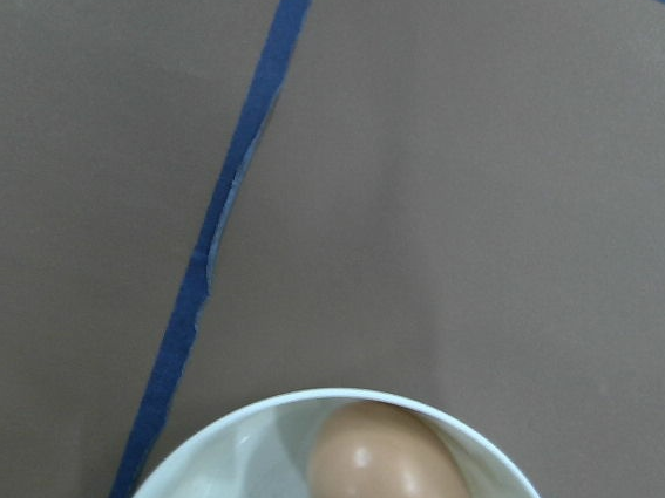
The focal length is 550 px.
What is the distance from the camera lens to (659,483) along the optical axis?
18.5 cm

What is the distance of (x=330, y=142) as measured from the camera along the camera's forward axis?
18.3 centimetres

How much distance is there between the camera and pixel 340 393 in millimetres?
158

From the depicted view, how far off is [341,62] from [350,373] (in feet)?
0.342

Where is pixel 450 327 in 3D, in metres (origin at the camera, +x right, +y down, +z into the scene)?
(0.040, 0.027, 0.184)

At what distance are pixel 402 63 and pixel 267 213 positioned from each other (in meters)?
0.068

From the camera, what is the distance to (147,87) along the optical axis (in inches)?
7.14

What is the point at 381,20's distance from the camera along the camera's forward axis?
18.3cm

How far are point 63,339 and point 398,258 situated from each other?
0.375 feet

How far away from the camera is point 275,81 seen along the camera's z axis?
0.183m

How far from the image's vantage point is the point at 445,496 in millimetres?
147

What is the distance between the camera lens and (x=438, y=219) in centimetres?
18.4

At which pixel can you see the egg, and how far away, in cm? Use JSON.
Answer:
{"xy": [388, 471], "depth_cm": 14.6}

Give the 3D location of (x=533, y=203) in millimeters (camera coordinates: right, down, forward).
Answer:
(68, -15, 184)

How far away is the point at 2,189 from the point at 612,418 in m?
0.219
